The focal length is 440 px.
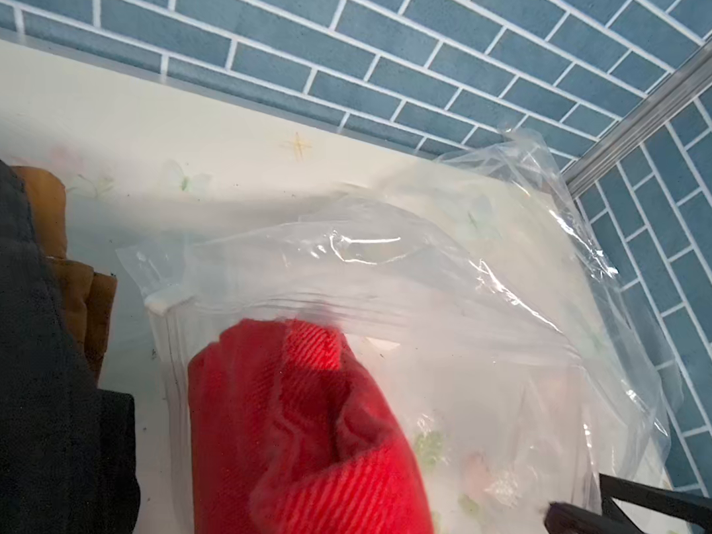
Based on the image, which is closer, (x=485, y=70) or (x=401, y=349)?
(x=401, y=349)

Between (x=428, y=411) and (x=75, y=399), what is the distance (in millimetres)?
312

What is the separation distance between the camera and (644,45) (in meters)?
0.589

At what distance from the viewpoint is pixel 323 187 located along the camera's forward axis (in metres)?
0.512

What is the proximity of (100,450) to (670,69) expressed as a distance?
0.776 metres

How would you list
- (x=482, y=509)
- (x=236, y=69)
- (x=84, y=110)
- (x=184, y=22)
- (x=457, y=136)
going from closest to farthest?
(x=482, y=509), (x=84, y=110), (x=184, y=22), (x=236, y=69), (x=457, y=136)

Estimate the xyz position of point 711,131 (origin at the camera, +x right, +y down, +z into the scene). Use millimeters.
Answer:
(492, -173, 610)

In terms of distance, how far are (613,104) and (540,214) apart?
176mm

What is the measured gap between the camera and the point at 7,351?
0.539ft

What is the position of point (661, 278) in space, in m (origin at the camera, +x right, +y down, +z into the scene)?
(0.458, 0.018, 0.645)

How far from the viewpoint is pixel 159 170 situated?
428mm

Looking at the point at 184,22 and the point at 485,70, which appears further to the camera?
the point at 485,70

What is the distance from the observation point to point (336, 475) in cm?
7.3

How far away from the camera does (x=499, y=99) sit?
62.1cm

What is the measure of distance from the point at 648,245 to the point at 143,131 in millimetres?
692

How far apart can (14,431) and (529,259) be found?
606 mm

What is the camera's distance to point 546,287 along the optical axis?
622 mm

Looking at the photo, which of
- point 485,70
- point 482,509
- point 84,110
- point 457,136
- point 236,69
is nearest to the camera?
point 482,509

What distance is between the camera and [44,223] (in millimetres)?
218

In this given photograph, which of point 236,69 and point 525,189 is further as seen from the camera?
point 525,189

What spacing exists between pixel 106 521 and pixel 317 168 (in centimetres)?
40.7

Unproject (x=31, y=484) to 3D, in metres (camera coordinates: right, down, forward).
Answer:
(-0.110, 0.069, 0.151)

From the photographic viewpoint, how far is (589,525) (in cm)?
20.2
